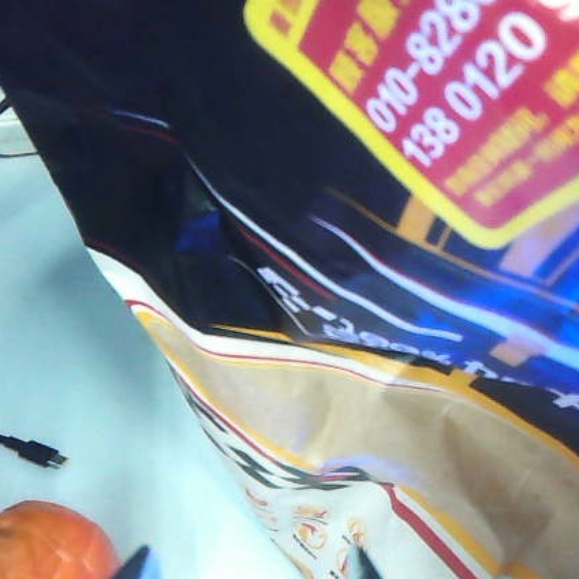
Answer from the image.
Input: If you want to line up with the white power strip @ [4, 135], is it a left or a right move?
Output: left
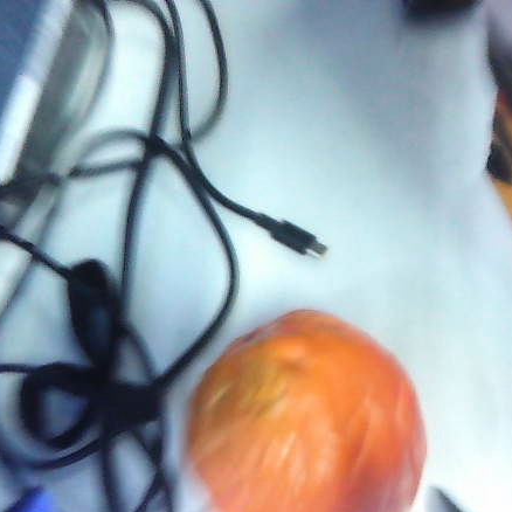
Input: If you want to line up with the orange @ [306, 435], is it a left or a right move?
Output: right
